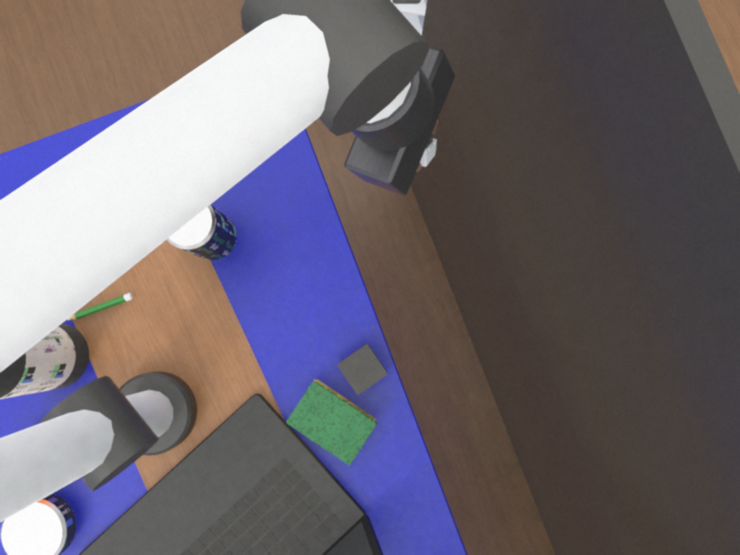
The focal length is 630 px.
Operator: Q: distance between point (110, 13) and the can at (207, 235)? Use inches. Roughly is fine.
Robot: 57 inches.
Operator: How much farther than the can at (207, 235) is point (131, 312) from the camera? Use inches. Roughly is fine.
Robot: 5 inches.
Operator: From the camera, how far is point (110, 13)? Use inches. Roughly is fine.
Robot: 73 inches.
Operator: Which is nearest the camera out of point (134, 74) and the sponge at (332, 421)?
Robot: The sponge at (332, 421).
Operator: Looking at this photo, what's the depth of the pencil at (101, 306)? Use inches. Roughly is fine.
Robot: 33 inches.
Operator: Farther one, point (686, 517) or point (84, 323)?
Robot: Point (84, 323).
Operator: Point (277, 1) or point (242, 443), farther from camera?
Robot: Point (242, 443).
